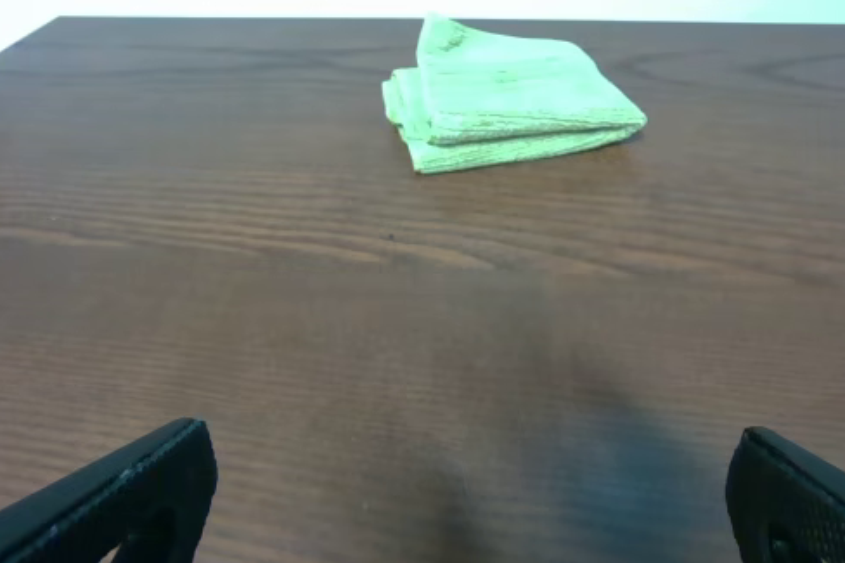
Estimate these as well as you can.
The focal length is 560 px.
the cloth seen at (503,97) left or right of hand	right
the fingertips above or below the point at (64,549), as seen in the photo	above
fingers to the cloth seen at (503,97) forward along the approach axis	31.4 centimetres
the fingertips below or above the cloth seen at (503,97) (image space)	below
